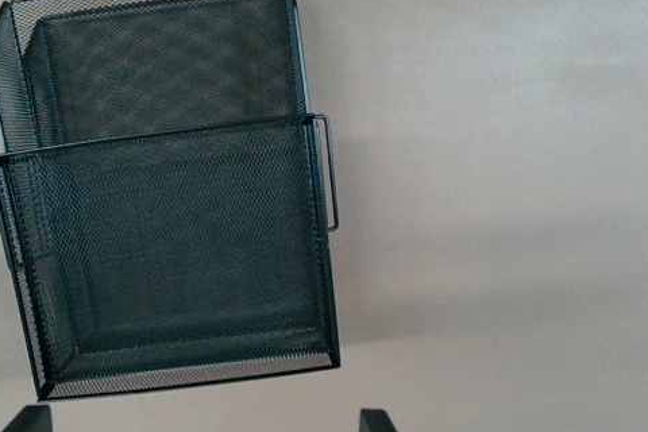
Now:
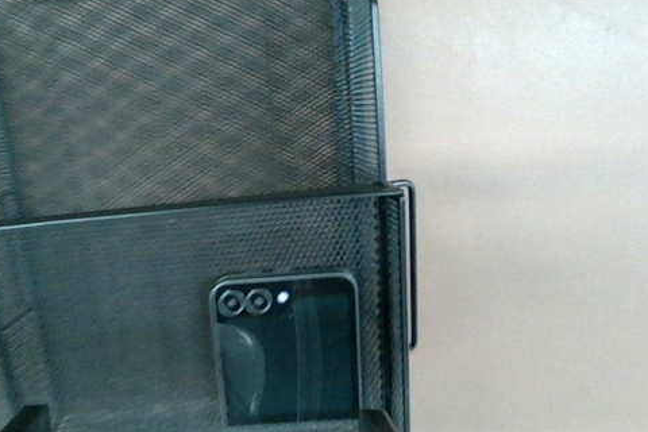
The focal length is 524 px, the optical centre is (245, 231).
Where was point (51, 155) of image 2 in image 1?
[91, 128]
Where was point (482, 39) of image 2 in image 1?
[393, 36]
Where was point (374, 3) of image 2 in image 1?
[295, 6]
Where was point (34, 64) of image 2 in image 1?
[79, 64]
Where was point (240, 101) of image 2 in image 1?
[224, 85]
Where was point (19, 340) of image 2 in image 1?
[69, 259]
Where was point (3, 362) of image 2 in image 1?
[59, 268]
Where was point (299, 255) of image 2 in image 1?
[256, 168]
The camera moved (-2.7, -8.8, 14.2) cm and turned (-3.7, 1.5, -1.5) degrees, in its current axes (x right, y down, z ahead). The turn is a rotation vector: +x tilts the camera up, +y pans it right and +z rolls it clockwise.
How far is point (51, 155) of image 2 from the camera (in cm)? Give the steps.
In image 1: (91, 128)
Lens distortion: small
Corrected for the turn = (91, 128) rotated by (3.7, -1.5, 1.5) degrees = (77, 87)
Shift in y = 87 − 155 = -68 px
Pixels from centre = 87 − 231 = -144 px
Depth = (focal length × move down − pixels from centre × move ahead) ÷ shift = (524 × (-8.8) − (-144) × 14.2) ÷ (-68) = (-4611.2 − (-2044.8)) ÷ (-68) = -2566.4 ÷ (-68) = 37.7 cm
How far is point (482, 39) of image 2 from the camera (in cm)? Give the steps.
In image 1: (393, 36)
Lens distortion: small
Corrected for the turn = (393, 36) rotated by (3.7, -1.5, 1.5) degrees = (388, 2)
Shift in x = 388 − 482 = -94 px
Pixels from centre = 388 − 245 = 143 px
Depth = (focal length × move right − pixels from centre × move ahead) ÷ shift = (524 × (-2.7) − 143 × 14.2) ÷ (-94) = (-1414.8 − 2030.6) ÷ (-94) = -3445.4 ÷ (-94) = 36.7 cm
